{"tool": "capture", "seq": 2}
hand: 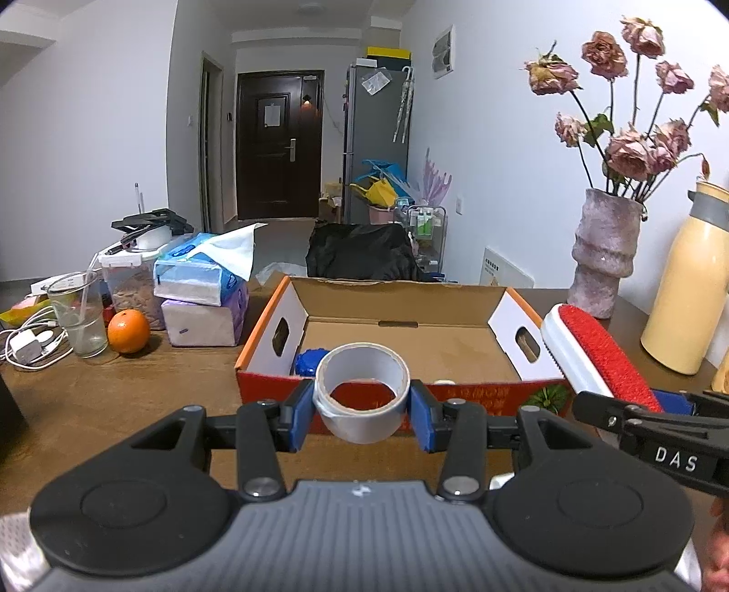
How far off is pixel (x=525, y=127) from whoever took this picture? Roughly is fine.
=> Around 1.1m.
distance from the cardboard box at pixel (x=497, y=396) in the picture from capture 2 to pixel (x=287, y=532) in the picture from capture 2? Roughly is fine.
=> Around 0.3m, point to point.
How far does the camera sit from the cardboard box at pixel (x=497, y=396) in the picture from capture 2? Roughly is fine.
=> Its depth is about 0.3m.
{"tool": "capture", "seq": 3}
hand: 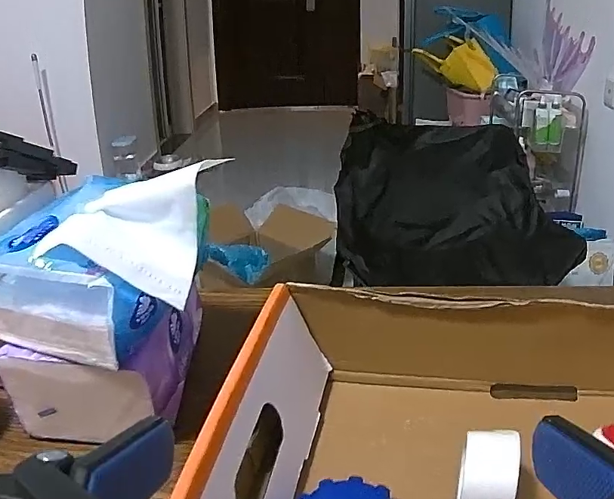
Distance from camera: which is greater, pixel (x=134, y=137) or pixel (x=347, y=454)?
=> The farther one is pixel (x=134, y=137).
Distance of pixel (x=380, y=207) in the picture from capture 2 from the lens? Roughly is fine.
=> Its depth is about 2.6m.
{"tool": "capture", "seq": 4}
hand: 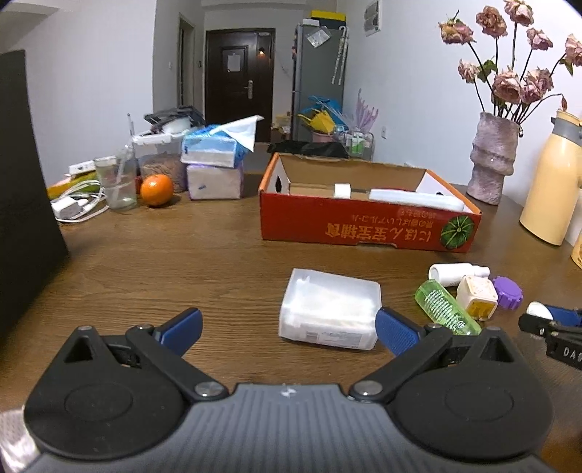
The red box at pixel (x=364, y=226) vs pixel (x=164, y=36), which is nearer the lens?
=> The red box at pixel (x=364, y=226), it seems.
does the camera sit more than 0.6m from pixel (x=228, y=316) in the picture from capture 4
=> No
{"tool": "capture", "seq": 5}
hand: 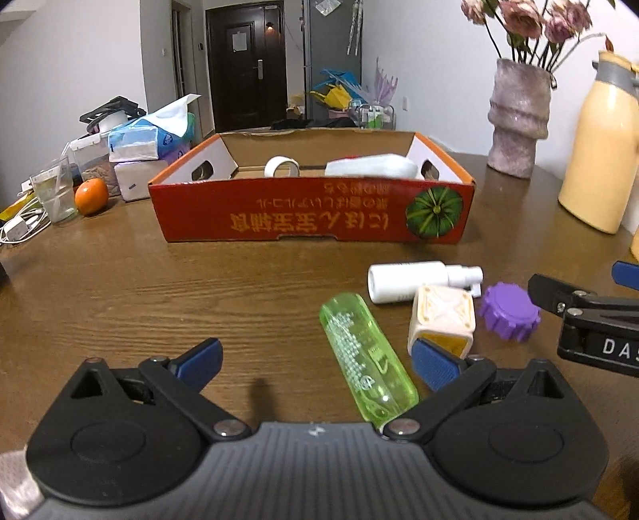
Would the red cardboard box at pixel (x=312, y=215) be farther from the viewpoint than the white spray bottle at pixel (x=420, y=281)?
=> Yes
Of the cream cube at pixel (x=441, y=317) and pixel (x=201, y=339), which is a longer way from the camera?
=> Pixel (x=201, y=339).
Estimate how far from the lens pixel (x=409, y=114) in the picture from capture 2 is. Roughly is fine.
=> Somewhere near 2.7m.
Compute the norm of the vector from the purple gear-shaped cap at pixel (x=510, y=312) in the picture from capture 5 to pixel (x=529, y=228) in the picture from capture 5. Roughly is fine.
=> 0.2m
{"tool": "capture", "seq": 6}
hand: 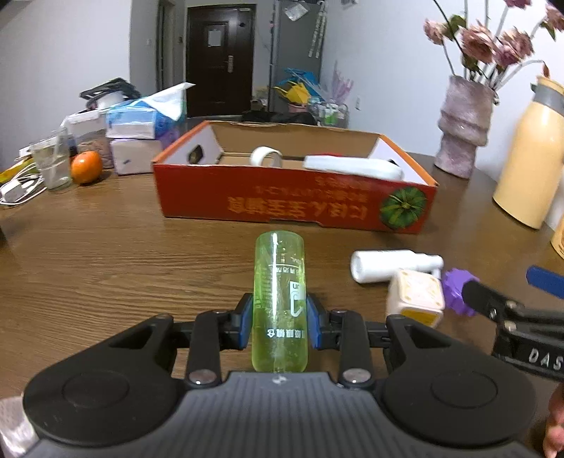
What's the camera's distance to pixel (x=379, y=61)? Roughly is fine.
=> Maybe 1.3m.
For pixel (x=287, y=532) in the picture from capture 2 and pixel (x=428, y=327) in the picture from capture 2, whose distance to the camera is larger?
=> The farther one is pixel (x=428, y=327) in the picture from capture 2.
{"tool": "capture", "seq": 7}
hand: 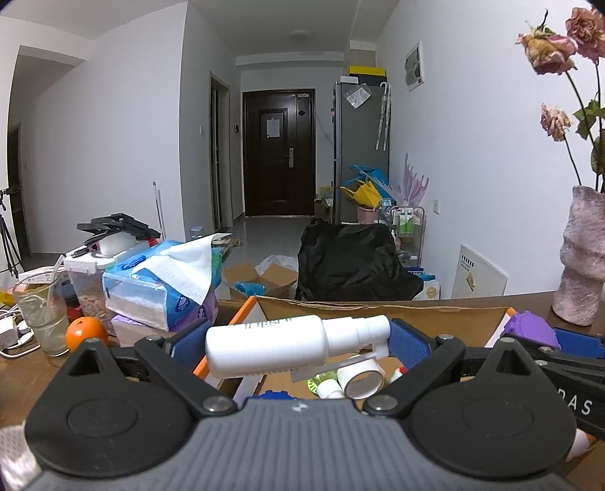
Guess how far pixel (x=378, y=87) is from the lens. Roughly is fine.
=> 2.4m.
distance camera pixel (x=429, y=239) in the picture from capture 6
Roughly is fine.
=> It's about 0.3m away.
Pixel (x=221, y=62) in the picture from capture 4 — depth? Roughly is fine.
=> Depth: 3.7m.
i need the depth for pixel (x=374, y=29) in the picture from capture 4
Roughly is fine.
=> That's 1.7m.
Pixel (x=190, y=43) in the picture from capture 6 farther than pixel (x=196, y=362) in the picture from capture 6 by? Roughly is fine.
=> Pixel (x=190, y=43) in the picture from capture 6 sits 3.3m further back.
